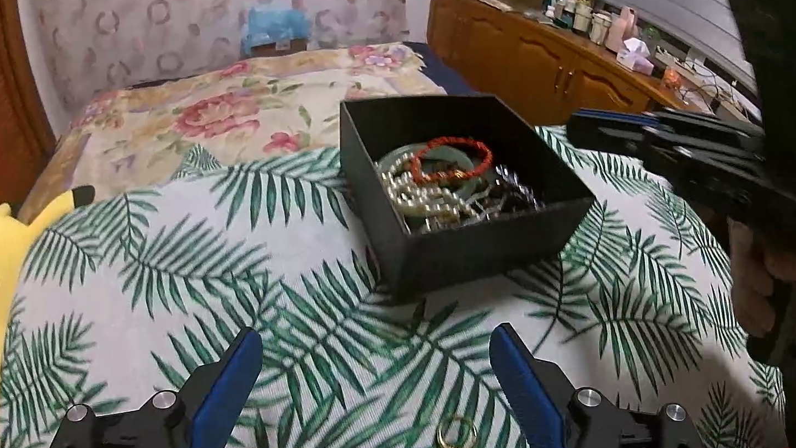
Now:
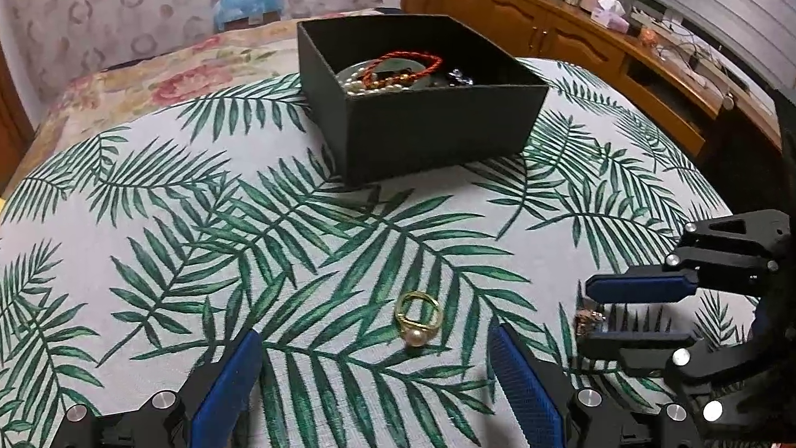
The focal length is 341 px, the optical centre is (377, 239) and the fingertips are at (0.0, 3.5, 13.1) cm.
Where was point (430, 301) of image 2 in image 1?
[467, 422]
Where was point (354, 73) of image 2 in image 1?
[399, 159]
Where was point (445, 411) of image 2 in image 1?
out of view
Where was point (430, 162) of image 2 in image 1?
[475, 272]
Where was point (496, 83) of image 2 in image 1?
[541, 192]
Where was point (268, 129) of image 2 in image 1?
[309, 221]
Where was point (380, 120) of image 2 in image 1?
[434, 250]
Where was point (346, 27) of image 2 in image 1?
[391, 111]
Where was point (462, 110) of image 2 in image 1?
[509, 232]
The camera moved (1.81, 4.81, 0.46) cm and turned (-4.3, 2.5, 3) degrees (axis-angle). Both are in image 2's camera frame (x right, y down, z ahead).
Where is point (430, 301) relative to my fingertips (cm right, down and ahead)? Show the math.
In image 1: (467, 422)
Lens distortion: too large to triangulate
Depth by eye ≈ 14.7 cm
Right of the camera = (x - centre x) · depth / focal length = (430 - 377) · 14.7 / 341 = 2.3 cm
Down from the camera = (y - centre y) · depth / focal length = (301 - 239) · 14.7 / 341 = 2.7 cm
Offset = (right, down, depth) - fingertips = (2.3, 2.7, 14.7) - (0.0, 3.5, 13.1) = (2.3, -0.8, 1.6) cm
Between the fingers? no
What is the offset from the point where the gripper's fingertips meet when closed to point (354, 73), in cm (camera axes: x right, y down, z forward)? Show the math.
In image 1: (399, 159)
Lens distortion: too large to triangulate
Depth by eye ≈ 23.0 cm
Right of the camera ≈ -1.7 cm
Down from the camera ≈ -12.3 cm
Offset = (right, down, depth) - fingertips = (-1.7, -12.3, 23.0) - (0.0, 3.5, 13.1) = (-1.7, -15.8, 9.9) cm
Between the fingers? no
